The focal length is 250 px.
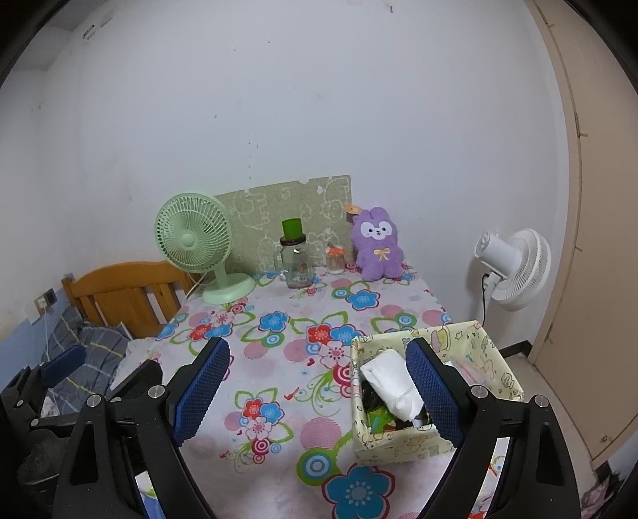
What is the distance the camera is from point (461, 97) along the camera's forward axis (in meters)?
0.561

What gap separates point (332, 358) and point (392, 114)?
27.38 inches

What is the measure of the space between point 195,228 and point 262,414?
429 millimetres

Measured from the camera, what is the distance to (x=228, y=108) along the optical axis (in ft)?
1.959

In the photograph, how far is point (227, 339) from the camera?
510 mm

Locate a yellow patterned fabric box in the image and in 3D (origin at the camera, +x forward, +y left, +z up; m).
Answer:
(495, 363), at (0.238, -0.227, -0.115)

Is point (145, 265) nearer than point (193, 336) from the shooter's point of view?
No

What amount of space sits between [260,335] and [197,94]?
2.491 feet

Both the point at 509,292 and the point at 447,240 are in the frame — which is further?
the point at 447,240

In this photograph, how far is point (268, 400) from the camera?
352 millimetres

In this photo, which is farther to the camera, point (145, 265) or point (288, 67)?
point (145, 265)

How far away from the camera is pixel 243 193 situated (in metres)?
0.716

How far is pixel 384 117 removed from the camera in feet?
2.021

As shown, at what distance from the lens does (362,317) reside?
52.6 centimetres

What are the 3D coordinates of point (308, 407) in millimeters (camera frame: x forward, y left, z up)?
(332, 13, -202)

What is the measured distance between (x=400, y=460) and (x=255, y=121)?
2.746 feet

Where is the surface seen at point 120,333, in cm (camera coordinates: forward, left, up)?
(81.8, 88.5, -26.9)

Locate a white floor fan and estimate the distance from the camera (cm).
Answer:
[514,268], 59.6 cm

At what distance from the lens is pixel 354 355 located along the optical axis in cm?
29.2
